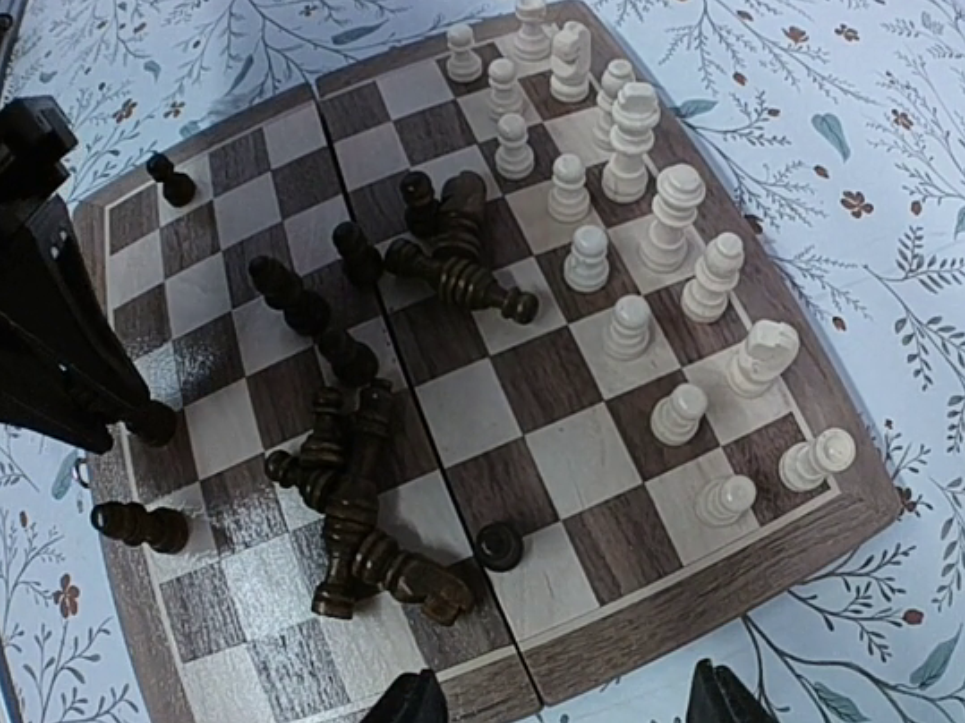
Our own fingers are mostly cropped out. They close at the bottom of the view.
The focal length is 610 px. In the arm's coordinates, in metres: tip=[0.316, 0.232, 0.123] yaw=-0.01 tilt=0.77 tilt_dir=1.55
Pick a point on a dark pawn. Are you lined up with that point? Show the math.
Dark pawn: pixel (128, 523)
Where the gripper would land if lowered straight down: (559, 647)
Gap right in the image ≈ -0.136 m
Gap up in the image ≈ 0.031 m
Image right, in the arm's axes = (cos(yaw), sin(yaw)) = (cos(-0.01), sin(-0.01)) = (1.000, -0.010)
Image up, in the arm's axes = (-sin(yaw), cos(yaw)) = (0.010, 1.000)
Move = gap right × image right + gap up × image up = -0.136 × (1.000, -0.010) + 0.031 × (0.010, 1.000) = (-0.136, 0.032) m
Target = tip + move = (0.316, 0.232) + (-0.136, 0.032) = (0.180, 0.264) m
Distance to move = √((-0.136)² + 0.032²) = 0.140 m
Lined up (within 0.02 m)? 0.140 ≥ 0.02, so no
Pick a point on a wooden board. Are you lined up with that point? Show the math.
Wooden board: pixel (525, 433)
Where the gripper would land if lowered straight down: (559, 647)
Gap right in the image ≈ -0.010 m
Gap up in the image ≈ 0.069 m
Image right, in the arm's axes = (cos(yaw), sin(yaw)) = (cos(-0.01), sin(-0.01)) = (1.000, -0.010)
Image up, in the arm's axes = (-sin(yaw), cos(yaw)) = (0.010, 1.000)
Move = gap right × image right + gap up × image up = -0.010 × (1.000, -0.010) + 0.069 × (0.010, 1.000) = (-0.009, 0.069) m
Target = tip + move = (0.316, 0.232) + (-0.009, 0.069) = (0.307, 0.301) m
Distance to move = √((-0.009)² + 0.069²) = 0.070 m
Lined up (within 0.02 m)? 0.070 ≥ 0.02, so no
